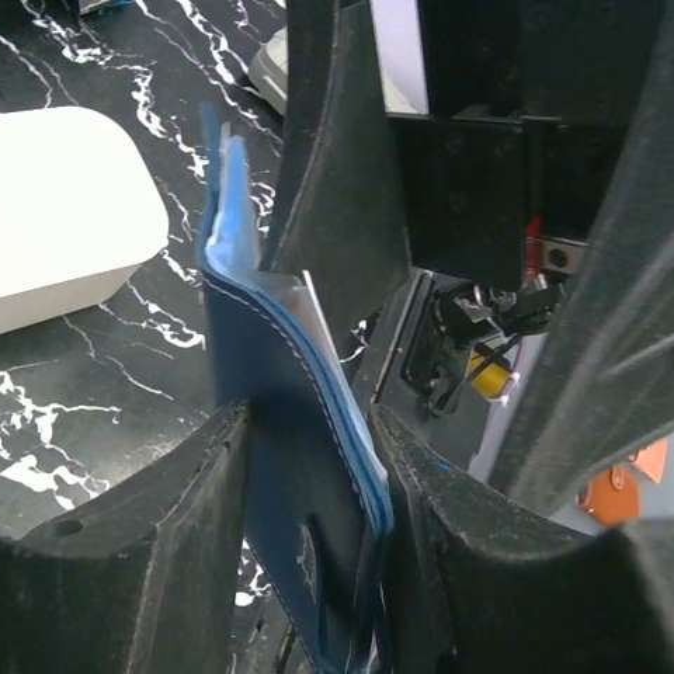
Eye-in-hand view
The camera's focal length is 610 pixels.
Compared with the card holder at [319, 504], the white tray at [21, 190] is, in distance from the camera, farther.
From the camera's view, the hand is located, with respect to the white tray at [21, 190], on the right.
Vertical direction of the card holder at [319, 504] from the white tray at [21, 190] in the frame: down
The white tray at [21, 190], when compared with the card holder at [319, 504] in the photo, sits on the left.
